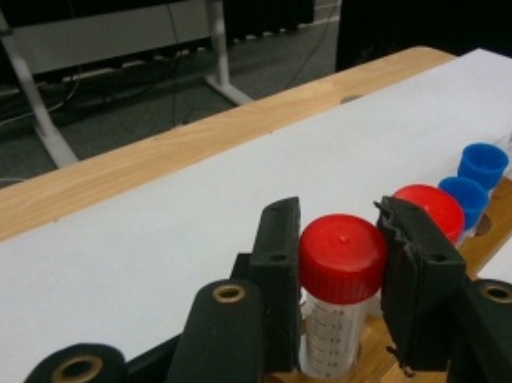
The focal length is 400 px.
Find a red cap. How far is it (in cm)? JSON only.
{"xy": [341, 241], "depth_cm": 8.8}
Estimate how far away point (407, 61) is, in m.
0.596
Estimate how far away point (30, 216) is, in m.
0.316
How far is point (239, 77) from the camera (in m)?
1.954
